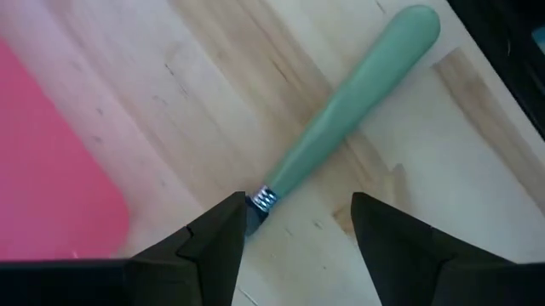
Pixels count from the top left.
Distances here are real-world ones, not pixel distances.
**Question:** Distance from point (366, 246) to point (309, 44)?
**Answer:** The distance is about 8.1 cm.

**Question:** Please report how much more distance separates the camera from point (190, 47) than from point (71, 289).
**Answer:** Just about 7.6 cm.

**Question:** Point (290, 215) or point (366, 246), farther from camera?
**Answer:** Point (290, 215), by depth.

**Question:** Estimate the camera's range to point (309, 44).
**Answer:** Close to 11.4 cm.

